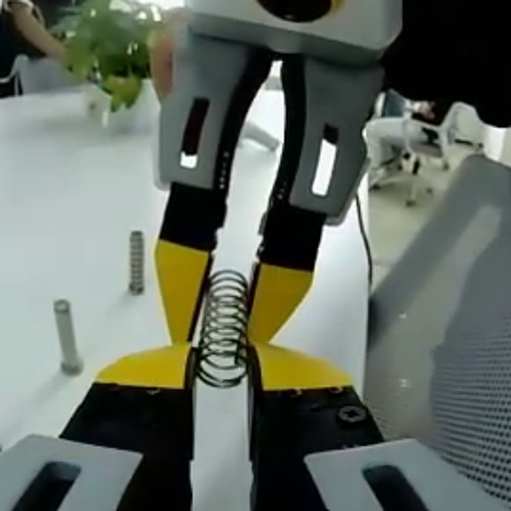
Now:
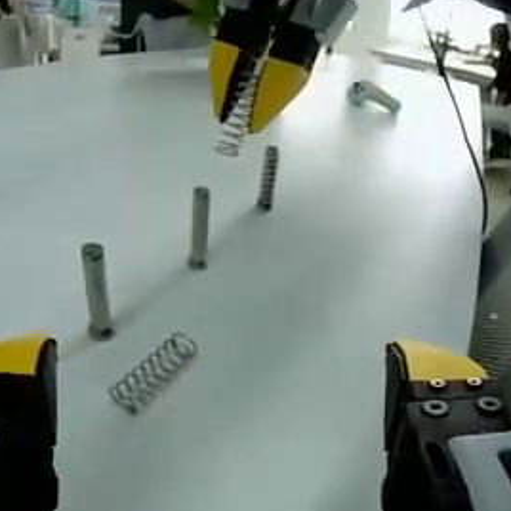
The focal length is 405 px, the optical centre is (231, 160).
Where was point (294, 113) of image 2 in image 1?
hidden
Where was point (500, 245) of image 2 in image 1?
[389, 296]
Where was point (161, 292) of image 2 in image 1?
[39, 405]
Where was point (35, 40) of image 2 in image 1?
out of view
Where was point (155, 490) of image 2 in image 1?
out of view
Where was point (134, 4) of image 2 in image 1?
[10, 45]
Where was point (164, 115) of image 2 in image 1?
[36, 178]
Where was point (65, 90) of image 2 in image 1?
out of view
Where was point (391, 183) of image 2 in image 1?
hidden
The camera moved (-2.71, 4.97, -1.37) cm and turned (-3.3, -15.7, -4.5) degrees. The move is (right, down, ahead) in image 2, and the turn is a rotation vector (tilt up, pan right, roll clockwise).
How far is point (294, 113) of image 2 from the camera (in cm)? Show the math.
In image 1: hidden, so can't triangulate
Depth ≈ 74.5 cm
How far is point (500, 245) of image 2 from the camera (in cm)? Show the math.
In image 1: (389, 296)
Lens distortion: too large to triangulate
Depth ≈ 30.6 cm
